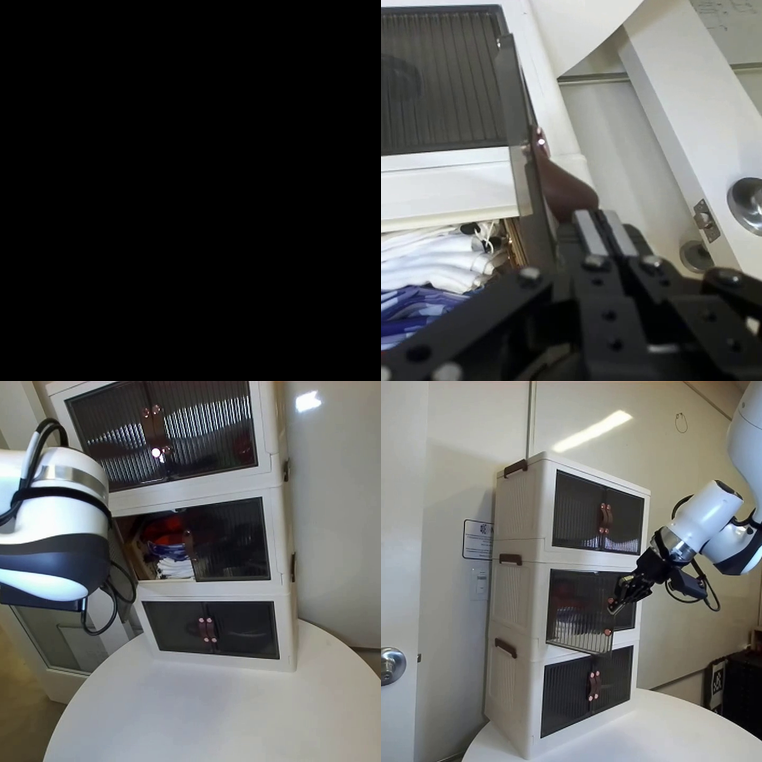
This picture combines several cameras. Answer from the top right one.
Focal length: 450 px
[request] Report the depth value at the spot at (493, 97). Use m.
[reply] ~0.433 m
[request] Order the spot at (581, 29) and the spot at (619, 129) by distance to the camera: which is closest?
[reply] the spot at (581, 29)
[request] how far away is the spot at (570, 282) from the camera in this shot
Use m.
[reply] ~0.125 m
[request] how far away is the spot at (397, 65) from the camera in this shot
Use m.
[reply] ~0.431 m
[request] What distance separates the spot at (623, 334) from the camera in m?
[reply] ~0.094 m
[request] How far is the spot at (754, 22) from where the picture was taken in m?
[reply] ~1.144 m
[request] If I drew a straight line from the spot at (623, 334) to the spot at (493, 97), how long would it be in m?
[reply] ~0.369 m
